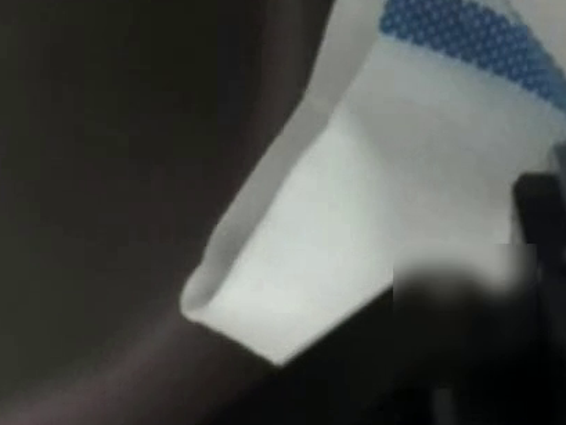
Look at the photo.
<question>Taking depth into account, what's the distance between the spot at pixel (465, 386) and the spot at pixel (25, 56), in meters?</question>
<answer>0.191 m</answer>
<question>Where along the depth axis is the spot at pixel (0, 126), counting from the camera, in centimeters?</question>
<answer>28.4 cm</answer>
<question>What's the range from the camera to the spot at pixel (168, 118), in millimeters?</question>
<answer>287 mm</answer>
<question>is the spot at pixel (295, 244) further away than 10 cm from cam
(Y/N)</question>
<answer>Y</answer>
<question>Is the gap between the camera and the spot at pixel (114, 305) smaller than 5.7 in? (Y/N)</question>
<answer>N</answer>
